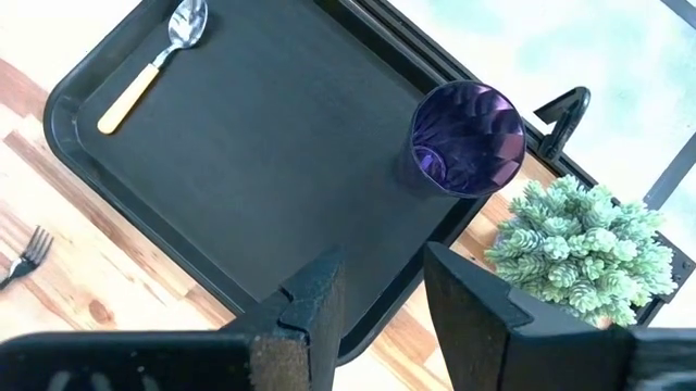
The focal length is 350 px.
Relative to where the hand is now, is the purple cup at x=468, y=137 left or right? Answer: right
